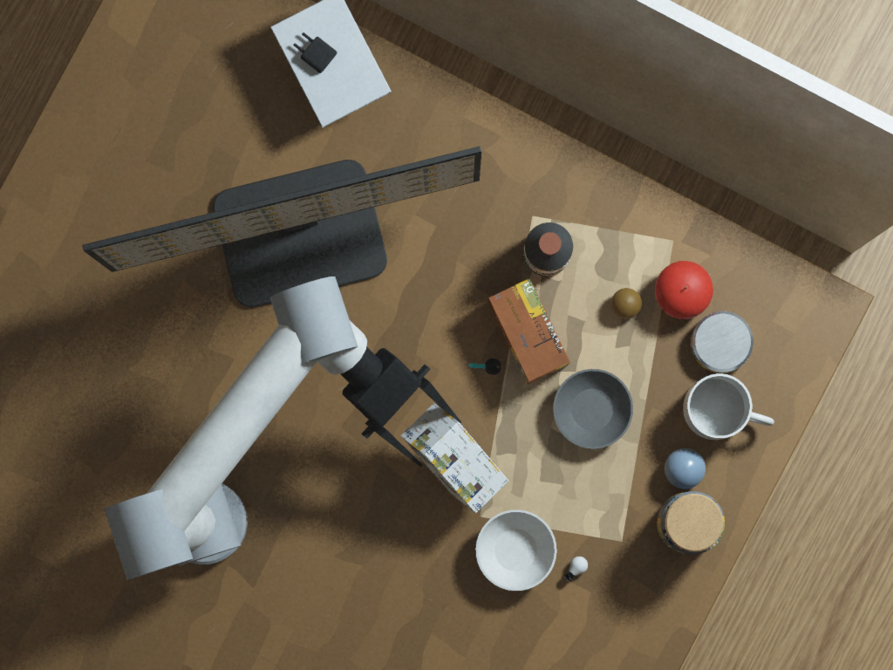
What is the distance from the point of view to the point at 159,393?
4.261 metres

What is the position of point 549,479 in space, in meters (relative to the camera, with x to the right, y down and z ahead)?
(0.144, 0.201, 4.252)

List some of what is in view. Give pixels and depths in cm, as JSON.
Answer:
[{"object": "bowl", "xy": [516, 550], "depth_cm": 424.2}, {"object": "box", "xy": [528, 331], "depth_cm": 419.0}]

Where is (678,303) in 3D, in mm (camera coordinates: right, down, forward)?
(318, -44, 4198)

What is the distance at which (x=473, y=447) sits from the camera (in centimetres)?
412.9

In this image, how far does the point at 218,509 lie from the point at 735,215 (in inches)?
54.91

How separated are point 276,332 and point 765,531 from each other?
1.424 metres

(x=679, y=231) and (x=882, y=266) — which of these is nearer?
(x=679, y=231)

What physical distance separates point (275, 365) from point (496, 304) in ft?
1.273

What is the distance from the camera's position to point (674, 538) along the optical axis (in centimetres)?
412.1

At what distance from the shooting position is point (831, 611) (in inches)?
201.61

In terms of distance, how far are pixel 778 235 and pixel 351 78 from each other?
119.4cm

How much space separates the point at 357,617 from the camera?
424.1 centimetres

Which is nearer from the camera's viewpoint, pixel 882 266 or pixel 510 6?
pixel 510 6

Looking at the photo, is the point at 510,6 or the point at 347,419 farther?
the point at 510,6

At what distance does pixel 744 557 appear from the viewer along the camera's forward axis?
5.127 metres

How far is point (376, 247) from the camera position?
4.263 meters

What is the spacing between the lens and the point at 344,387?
407.4 centimetres
